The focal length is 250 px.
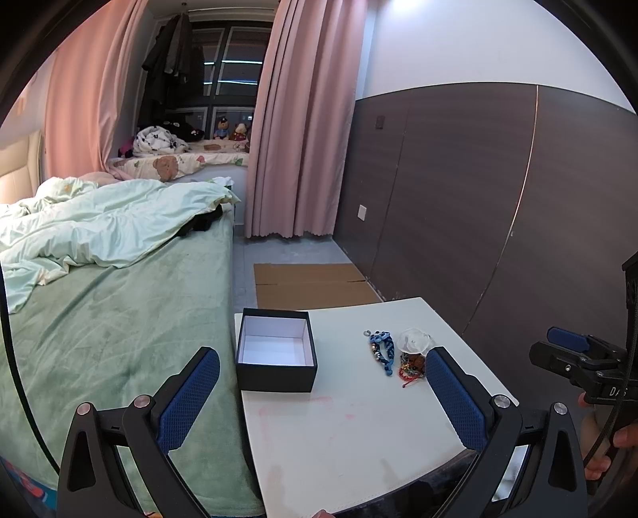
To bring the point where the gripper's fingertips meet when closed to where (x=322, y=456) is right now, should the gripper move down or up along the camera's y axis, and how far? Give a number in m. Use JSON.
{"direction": "down", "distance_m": 0.180}

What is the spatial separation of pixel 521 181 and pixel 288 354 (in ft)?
2.727

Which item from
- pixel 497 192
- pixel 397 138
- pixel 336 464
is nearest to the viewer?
pixel 336 464

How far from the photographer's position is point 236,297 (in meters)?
1.207

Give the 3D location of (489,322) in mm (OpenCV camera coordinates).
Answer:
(591, 158, 705)

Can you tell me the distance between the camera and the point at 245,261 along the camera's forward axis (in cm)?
154.2

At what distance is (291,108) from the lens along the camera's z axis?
4.510 ft

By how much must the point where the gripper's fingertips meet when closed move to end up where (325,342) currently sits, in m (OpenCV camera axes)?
(0.009, 0.079, 0.291)

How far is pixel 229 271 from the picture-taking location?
2.004 ft

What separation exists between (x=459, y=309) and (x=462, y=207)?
399 millimetres

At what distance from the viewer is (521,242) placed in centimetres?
57.5

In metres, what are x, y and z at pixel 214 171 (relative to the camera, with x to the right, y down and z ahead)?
(-0.764, -0.755, 1.530)

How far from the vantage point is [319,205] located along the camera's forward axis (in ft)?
5.916

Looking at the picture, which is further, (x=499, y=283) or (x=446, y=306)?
(x=446, y=306)

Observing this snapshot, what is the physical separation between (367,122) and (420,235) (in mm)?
943

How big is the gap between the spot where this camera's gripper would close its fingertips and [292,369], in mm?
183

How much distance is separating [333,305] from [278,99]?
4.478 ft

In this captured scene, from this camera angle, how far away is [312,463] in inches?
8.98

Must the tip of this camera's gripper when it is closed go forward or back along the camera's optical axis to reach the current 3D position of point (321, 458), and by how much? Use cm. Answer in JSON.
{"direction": "forward", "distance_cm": 10.4}

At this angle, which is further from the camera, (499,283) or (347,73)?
(347,73)

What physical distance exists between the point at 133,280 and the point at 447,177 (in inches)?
44.69

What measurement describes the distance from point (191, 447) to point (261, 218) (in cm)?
165.9

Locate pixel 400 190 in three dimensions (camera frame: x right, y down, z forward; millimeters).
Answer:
(417, -449, 1175)

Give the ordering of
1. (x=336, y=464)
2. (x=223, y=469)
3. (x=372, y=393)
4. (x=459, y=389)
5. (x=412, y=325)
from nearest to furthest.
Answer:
(x=459, y=389) < (x=223, y=469) < (x=336, y=464) < (x=372, y=393) < (x=412, y=325)

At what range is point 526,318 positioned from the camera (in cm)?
55.7

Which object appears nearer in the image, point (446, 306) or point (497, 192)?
point (497, 192)

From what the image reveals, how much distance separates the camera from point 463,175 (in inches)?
30.91
